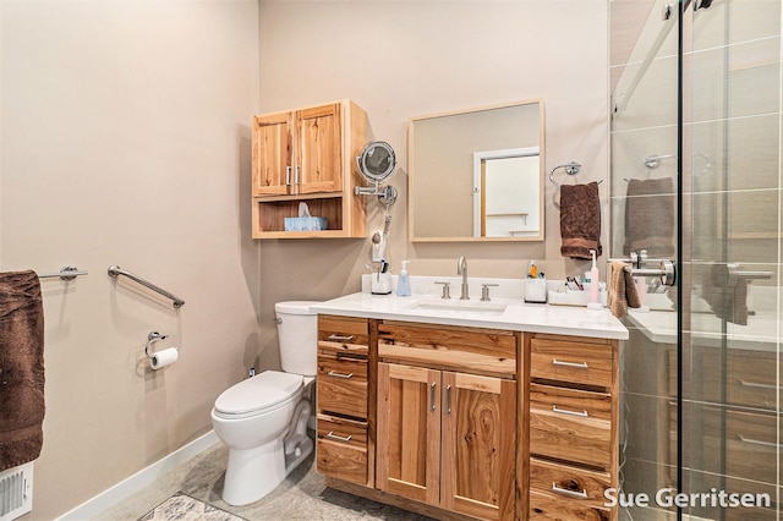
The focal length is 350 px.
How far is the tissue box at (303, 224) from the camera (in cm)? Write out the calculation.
Edge pixels: (283, 224), (327, 223)
Actual size ≈ 26.5 cm
Apparent size = √((327 − 283)² + (224 − 223)²) = 44 px
Distance = focal length × actual size / apparent size = 350 × 26.5 / 44 = 210.8 cm
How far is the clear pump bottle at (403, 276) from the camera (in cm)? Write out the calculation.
Edge pixels: (403, 260), (403, 297)
Actual size ≈ 19.9 cm
Apparent size = 297 − 260 = 37 px
Distance = focal length × actual size / apparent size = 350 × 19.9 / 37 = 188.2 cm
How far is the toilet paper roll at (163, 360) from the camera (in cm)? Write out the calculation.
Edge pixels: (149, 363), (178, 354)
Actual size ≈ 14.8 cm
Apparent size = √((178 − 149)² + (363 − 354)²) = 30 px
Distance = focal length × actual size / apparent size = 350 × 14.8 / 30 = 172.7 cm
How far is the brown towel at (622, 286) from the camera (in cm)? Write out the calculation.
Edge pixels: (610, 261), (625, 316)
Actual size ≈ 20.2 cm
Apparent size = √((625 − 610)² + (316 − 261)²) = 57 px
Distance = focal length × actual size / apparent size = 350 × 20.2 / 57 = 124.0 cm
